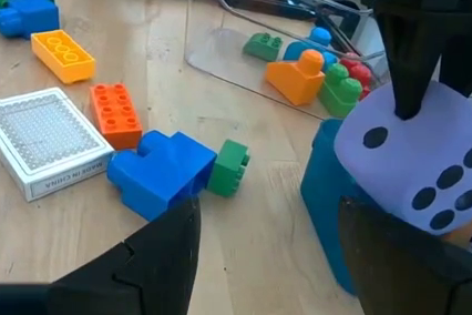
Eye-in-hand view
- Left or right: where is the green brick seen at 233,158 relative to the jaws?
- It's left for the green brick seen at 233,158.
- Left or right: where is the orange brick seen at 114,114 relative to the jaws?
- It's left for the orange brick seen at 114,114.
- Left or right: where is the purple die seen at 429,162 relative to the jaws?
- It's right for the purple die seen at 429,162.
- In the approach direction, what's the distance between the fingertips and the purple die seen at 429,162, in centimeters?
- Roughly 9.7 centimeters ahead of the tips.
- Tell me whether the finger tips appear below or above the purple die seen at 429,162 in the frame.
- In the frame, the finger tips are below the purple die seen at 429,162.
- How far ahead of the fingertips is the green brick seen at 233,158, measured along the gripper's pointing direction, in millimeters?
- Around 161 millimeters to go.
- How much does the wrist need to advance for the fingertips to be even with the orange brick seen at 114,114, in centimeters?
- About 19.4 centimeters.
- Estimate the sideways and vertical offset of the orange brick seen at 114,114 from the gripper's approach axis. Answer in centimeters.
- The gripper should go 11.1 centimeters to the left and 2.3 centimeters down.
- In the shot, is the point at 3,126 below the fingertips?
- No.
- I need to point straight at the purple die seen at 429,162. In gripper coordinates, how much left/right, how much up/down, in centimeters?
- The alignment correction needed for the purple die seen at 429,162 in the end effector's frame is 10.4 centimeters to the right and 2.5 centimeters down.
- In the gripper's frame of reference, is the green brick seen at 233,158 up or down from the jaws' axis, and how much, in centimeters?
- The up/down move of the end effector in its own frame that lines it up with the green brick seen at 233,158 is 4.9 centimeters down.
